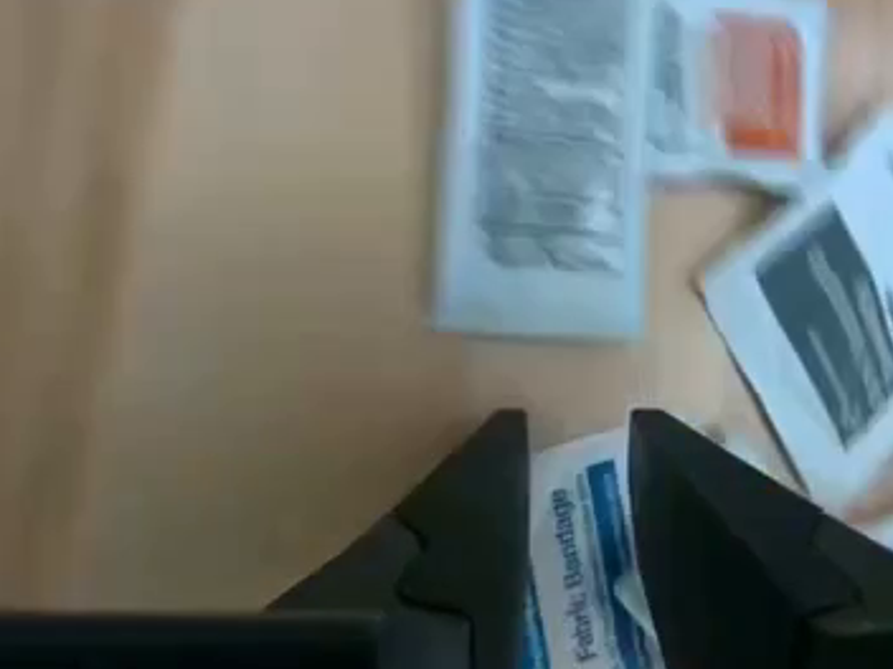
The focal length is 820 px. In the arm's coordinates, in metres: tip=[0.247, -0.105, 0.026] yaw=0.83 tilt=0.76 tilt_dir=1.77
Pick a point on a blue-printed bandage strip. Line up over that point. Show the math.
Blue-printed bandage strip: at (577, 604)
Where the gripper would land: (560, 454)
Error right in the picture ≈ 0.005 m
Error up in the picture ≈ -0.021 m
Picture right, in the arm's axes = (cos(yaw), sin(yaw)) = (cos(0.83), sin(0.83)) = (0.675, 0.738)
Picture up, in the arm's axes = (-sin(yaw), cos(yaw)) = (-0.738, 0.675)
Move = error right × picture right + error up × picture up = 0.005 × (0.675, 0.738) + (-0.021) × (-0.738, 0.675) = (0.019, -0.010) m
New position = tip + move = (0.247, -0.105) + (0.019, -0.010) = (0.266, -0.115) m
Length of the move = √(0.019² + (-0.010)²) = 0.021 m
Already lined up (within 0.02 m)? 0.021 ≥ 0.02, so no
